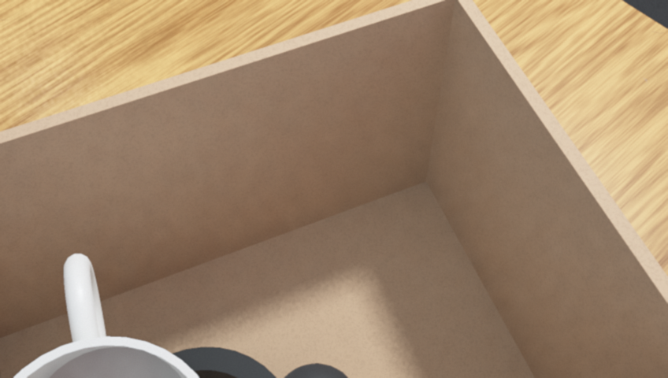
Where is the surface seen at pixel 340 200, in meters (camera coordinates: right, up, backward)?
(0.004, -0.007, -0.447)

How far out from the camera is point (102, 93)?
52.3cm

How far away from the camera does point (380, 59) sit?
34.5cm

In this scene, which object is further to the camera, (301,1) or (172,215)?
(301,1)

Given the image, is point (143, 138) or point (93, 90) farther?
point (93, 90)

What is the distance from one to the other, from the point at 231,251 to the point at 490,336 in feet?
0.553

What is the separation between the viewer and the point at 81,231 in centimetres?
36.7

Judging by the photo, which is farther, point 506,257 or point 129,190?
point 506,257

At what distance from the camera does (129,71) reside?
0.533 metres

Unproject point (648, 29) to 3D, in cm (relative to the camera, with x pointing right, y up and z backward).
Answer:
(24.2, 12.3, -53.9)

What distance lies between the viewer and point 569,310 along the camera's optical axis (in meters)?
0.327

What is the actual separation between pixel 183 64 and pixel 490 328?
0.299m

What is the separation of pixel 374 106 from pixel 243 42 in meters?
0.205

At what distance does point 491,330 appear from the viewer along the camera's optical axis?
417 mm

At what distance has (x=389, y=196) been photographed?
46.6 centimetres

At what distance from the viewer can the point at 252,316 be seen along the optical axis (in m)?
0.426

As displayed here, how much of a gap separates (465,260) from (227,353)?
0.163 m
